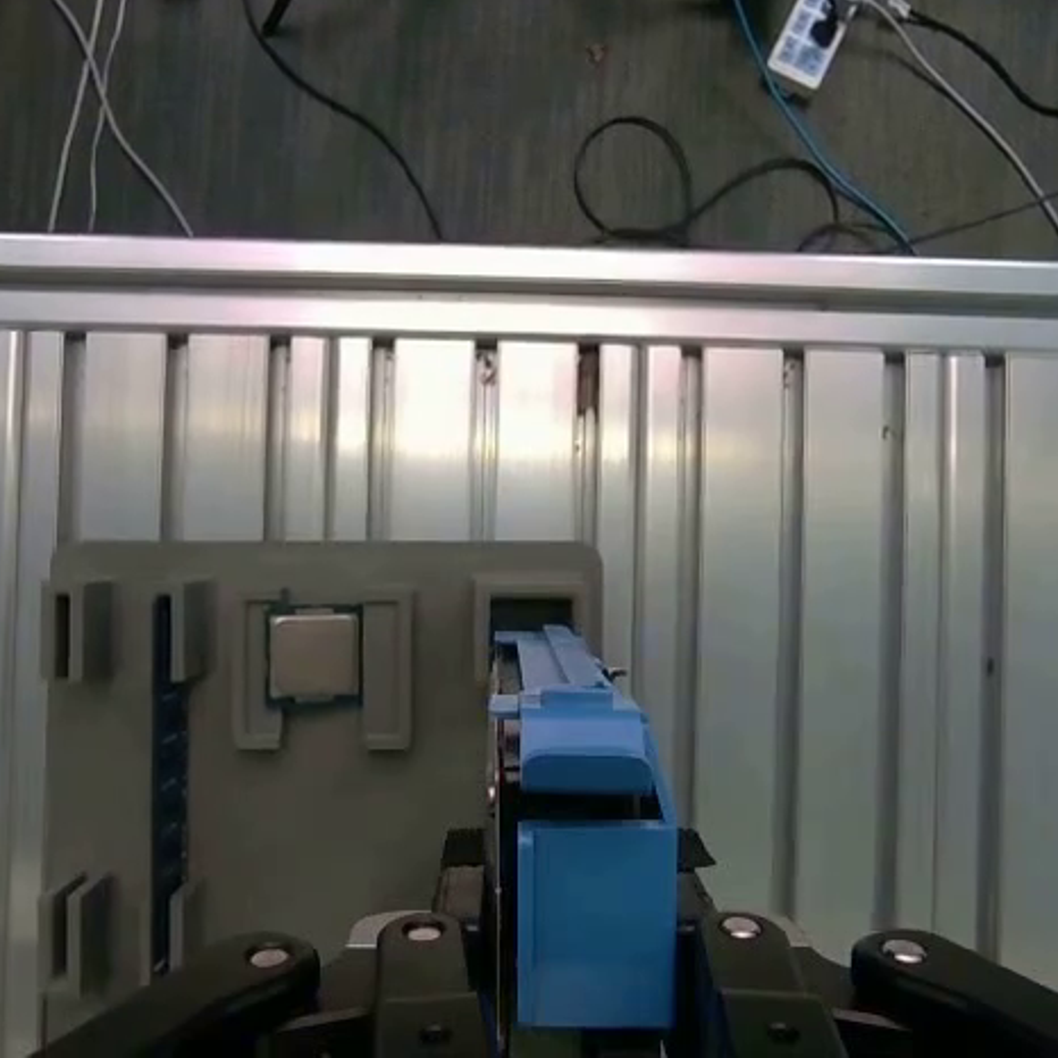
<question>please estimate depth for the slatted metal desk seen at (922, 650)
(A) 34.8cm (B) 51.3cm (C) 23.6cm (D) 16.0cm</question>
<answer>A</answer>
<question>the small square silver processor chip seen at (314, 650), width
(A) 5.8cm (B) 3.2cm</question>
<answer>B</answer>
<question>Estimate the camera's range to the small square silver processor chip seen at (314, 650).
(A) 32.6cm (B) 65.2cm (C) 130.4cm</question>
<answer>A</answer>
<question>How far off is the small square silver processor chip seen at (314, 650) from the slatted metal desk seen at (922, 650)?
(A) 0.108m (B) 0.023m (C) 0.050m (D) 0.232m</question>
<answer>D</answer>
